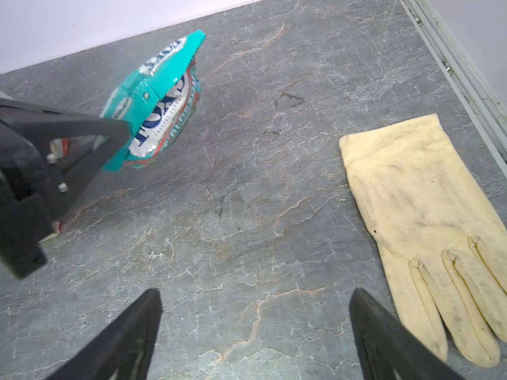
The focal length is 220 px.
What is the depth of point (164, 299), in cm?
28.1
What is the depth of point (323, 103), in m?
0.357
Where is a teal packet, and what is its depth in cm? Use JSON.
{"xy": [155, 98], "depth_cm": 17.8}
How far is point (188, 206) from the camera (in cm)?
32.9
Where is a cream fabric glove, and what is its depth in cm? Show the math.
Pixel: (461, 276)
Edges: (385, 272), (491, 205)
Apparent span = sqrt((491 - 385)**2 + (272 - 205)**2) = 125 px
Physical span ~ 13.8 cm
Distance = focal length * physical span / apparent span = 220 * 13.8 / 125 = 24.3 cm
